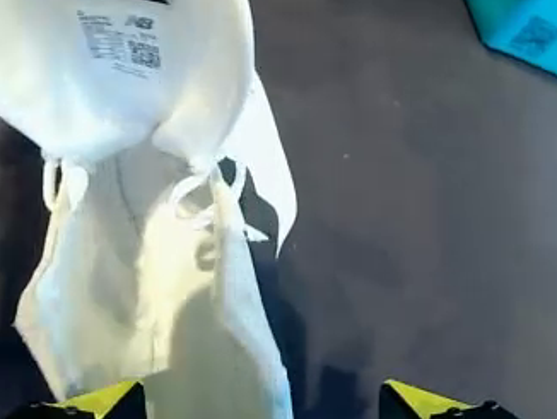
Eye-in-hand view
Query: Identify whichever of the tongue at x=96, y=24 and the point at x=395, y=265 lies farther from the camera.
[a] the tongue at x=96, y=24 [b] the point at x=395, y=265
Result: b
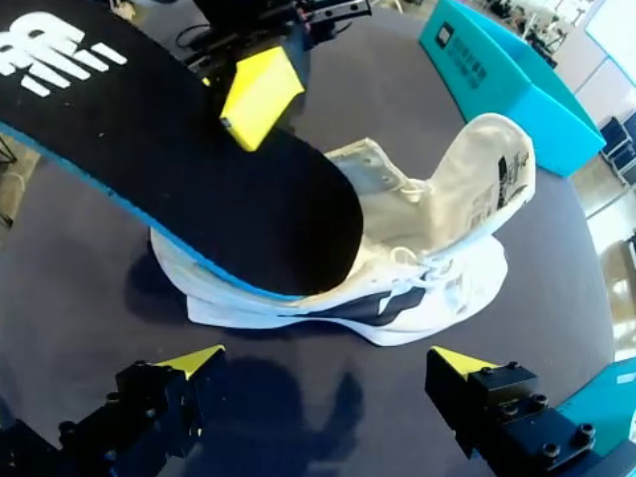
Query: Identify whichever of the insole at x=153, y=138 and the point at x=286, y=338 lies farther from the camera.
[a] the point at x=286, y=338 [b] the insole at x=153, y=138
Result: a
